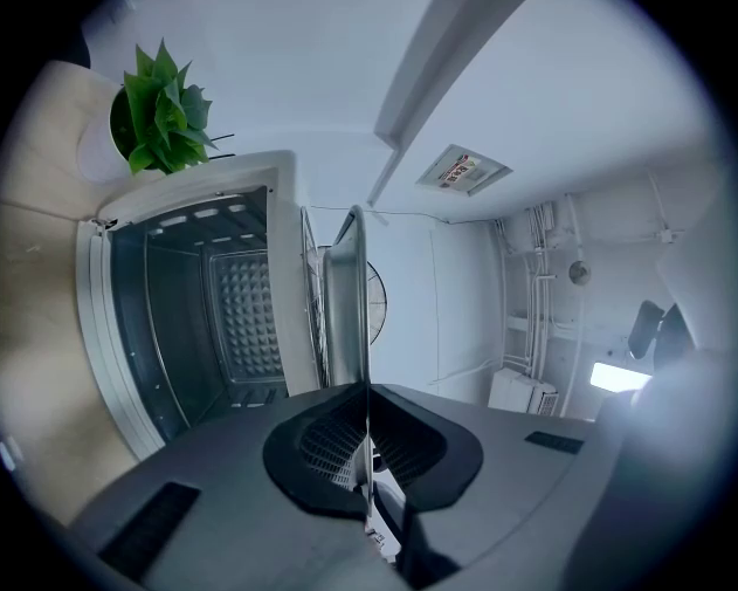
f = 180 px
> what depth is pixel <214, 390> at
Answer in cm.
~27.3 centimetres.
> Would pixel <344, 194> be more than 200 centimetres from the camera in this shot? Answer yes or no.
No.
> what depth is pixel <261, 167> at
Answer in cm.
~10.8 centimetres.
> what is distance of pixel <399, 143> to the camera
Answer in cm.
~84.2 centimetres.
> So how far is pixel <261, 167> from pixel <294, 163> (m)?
~0.027 metres.
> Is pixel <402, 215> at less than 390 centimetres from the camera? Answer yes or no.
Yes.
